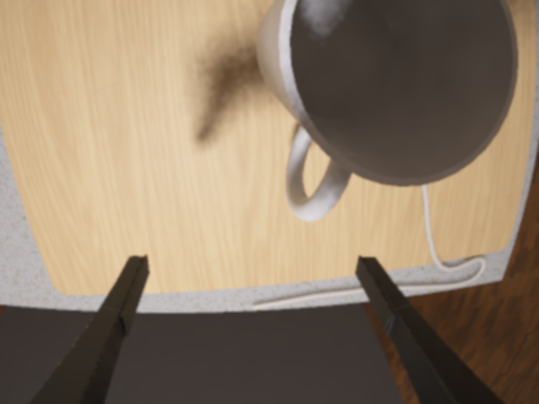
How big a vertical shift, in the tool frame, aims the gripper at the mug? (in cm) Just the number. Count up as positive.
8.0
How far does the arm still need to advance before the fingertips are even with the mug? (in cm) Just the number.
9.4
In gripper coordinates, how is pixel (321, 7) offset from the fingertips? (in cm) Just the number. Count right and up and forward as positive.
4.4, 11.1, 9.4
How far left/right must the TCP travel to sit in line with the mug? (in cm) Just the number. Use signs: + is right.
8.8
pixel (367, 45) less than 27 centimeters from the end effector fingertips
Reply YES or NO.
YES.
